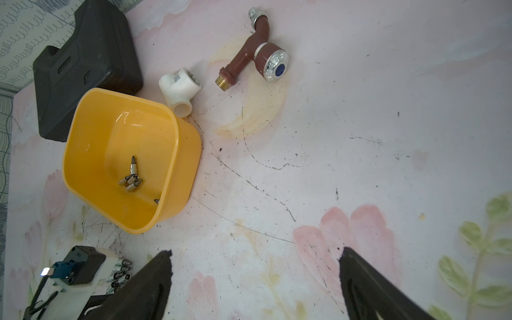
xyz of the brown tap relative to the camera, in inches, axes x right, y down, z forward.
Answer:
(0.7, -4.4, 8.5)
